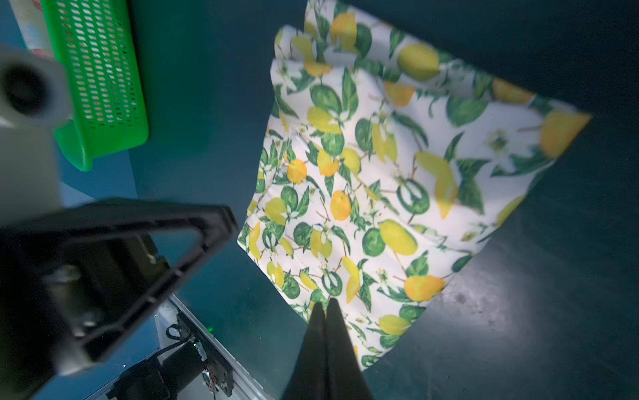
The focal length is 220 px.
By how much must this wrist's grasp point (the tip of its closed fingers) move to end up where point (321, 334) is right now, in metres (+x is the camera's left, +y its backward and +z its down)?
(-0.001, 0.022, -0.005)

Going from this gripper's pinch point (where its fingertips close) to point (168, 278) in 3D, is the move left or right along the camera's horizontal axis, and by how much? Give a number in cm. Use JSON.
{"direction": "left", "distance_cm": 7.2}

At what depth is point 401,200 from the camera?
130 millimetres

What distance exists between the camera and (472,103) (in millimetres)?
104

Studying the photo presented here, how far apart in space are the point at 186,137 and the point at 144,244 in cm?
26.8

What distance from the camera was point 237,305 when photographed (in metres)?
0.351

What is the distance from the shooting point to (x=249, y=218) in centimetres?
24.6

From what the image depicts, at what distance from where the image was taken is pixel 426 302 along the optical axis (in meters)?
0.141

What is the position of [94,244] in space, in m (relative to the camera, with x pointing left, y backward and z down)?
(0.100, -0.099, 0.024)

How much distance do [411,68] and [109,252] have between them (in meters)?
0.187

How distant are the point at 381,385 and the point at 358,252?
14.5 cm

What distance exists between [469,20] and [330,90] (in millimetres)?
84

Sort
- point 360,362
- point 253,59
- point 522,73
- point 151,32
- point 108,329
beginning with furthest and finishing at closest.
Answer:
point 151,32 → point 253,59 → point 360,362 → point 522,73 → point 108,329

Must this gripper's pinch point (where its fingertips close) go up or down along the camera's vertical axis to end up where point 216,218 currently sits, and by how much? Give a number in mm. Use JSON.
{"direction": "up", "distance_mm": 36}

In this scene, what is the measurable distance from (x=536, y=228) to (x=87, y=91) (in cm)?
51.5

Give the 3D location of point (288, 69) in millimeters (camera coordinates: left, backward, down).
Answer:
(23, -160, -78)

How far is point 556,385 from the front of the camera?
0.444ft

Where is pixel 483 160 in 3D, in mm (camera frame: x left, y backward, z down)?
(-75, -103, -11)

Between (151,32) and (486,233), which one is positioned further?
(151,32)

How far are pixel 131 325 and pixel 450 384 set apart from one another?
0.217m

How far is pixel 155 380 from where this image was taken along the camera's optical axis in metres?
0.387

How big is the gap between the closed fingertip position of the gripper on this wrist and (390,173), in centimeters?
8.0

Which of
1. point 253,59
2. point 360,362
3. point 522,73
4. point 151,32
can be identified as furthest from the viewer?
point 151,32

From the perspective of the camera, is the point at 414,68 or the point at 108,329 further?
the point at 414,68

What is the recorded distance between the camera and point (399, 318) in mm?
151

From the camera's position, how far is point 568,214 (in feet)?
0.386

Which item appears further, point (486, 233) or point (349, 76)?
point (349, 76)
